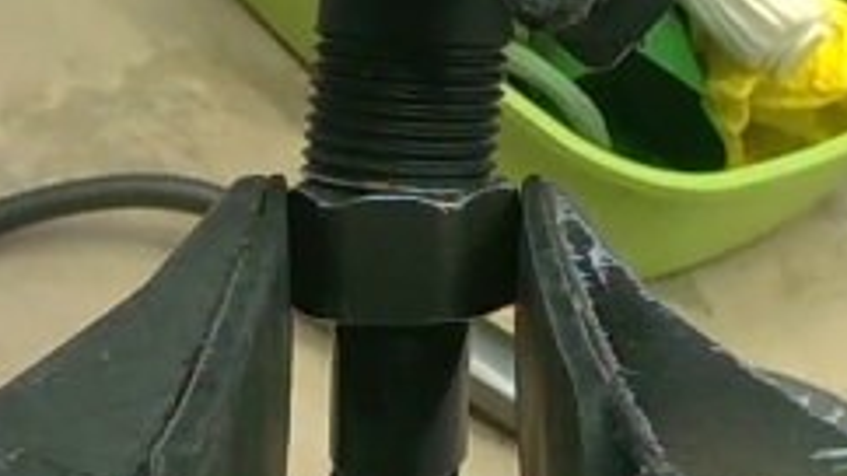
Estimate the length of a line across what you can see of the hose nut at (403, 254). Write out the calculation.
Real span ≈ 1.2 cm
Opposite edges: (402, 324), (404, 198)
Apparent span = sqrt((404 - 402)^2 + (324 - 198)^2) = 126 px
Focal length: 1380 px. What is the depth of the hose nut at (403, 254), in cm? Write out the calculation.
Distance from the camera = focal length * real span / apparent span = 1380 * 1.2 / 126 = 13.1 cm
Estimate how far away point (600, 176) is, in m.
0.527
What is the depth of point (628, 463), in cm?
7.6
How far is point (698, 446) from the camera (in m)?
0.078
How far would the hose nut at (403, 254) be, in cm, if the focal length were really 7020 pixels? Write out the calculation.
Distance from the camera = focal length * real span / apparent span = 7020 * 1.2 / 126 = 66.9 cm
